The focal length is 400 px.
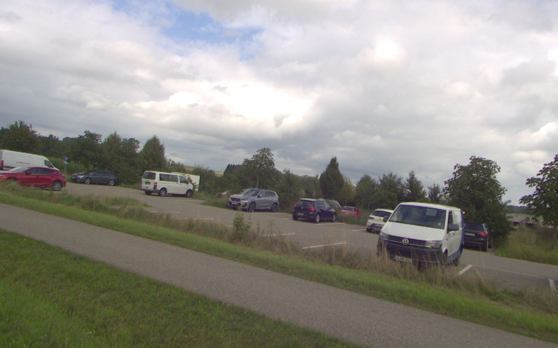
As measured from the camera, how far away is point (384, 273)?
33.4 ft

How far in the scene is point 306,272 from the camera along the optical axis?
8.87 meters

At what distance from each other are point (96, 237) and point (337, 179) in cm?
3629

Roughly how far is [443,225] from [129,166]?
39066mm

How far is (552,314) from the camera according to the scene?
26.4ft

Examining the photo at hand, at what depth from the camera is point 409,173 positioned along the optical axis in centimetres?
5394

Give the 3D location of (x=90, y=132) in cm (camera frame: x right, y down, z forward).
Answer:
(-1950, -405, 4348)

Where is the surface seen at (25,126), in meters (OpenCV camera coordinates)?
(-33.65, -5.98, 56.26)

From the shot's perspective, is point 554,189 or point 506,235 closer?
point 554,189

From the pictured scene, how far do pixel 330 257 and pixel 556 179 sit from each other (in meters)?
15.9

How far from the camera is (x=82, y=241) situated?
9.73 meters

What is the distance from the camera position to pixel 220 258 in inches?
376

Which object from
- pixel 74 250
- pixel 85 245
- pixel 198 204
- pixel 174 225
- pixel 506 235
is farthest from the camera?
pixel 198 204

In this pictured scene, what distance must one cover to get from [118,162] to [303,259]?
4004 centimetres

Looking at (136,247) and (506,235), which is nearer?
(136,247)

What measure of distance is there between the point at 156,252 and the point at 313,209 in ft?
54.0

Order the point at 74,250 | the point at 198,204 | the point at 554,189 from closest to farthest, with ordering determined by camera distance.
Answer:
the point at 74,250 < the point at 554,189 < the point at 198,204

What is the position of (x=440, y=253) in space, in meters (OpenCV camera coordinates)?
(4.33, 2.05, 10.35)

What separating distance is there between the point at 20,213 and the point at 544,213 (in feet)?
74.4

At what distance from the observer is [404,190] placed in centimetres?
5521

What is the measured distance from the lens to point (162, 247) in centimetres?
1017

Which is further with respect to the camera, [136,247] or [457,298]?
[136,247]

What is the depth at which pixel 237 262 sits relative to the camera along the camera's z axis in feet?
30.2
